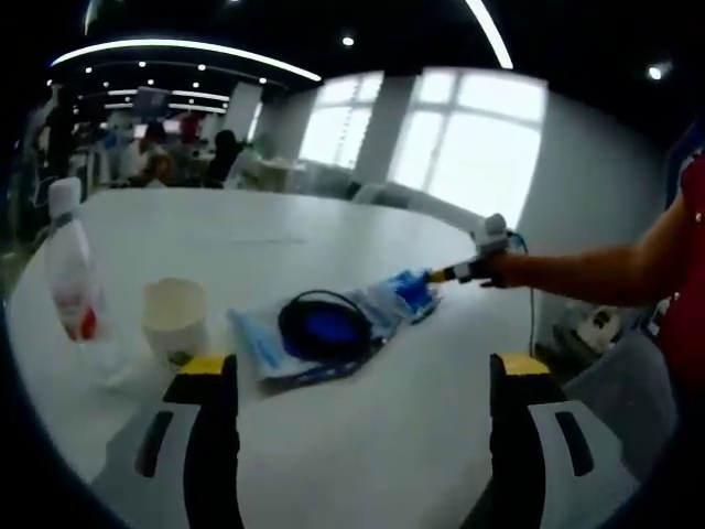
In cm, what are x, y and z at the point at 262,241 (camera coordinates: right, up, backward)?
(-22.5, 3.8, -49.6)

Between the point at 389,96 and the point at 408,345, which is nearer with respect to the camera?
the point at 408,345

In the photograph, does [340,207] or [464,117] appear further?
[464,117]

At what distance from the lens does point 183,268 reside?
0.990 ft

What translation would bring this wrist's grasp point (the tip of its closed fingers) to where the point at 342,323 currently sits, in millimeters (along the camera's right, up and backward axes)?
(-23, -32, -166)

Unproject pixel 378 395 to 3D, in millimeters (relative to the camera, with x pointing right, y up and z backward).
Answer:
(17, -144, -217)

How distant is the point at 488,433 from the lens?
17.9cm

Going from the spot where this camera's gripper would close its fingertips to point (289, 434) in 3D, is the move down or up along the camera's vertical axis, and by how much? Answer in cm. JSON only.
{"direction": "down", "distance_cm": 9.7}

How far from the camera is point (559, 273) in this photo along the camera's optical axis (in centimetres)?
29.6

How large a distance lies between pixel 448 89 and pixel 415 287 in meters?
2.948

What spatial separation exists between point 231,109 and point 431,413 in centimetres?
614.2

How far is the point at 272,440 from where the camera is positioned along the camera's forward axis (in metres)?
0.137

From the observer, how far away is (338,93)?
345.3 cm

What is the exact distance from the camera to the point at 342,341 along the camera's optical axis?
261mm

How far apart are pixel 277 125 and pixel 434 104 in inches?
159.12

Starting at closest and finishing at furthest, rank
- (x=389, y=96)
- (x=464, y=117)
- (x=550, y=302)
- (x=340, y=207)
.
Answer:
(x=340, y=207) → (x=550, y=302) → (x=464, y=117) → (x=389, y=96)

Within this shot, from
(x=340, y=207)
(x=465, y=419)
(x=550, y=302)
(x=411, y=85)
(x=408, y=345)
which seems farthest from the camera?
(x=411, y=85)

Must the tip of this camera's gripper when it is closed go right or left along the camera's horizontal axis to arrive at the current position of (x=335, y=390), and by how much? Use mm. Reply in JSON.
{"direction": "left", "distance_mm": 24}

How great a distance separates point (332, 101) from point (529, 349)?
4541mm

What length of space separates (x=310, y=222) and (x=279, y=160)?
9.842ft

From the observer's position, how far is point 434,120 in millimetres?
2413

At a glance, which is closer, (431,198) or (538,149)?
(538,149)

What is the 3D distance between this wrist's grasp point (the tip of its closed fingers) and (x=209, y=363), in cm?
7.9

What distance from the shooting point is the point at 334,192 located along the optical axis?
2.670 metres

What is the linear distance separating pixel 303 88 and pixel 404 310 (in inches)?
221.77

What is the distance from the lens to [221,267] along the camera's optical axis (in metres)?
0.350

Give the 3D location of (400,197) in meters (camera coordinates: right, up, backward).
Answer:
(0.473, 0.749, -2.793)
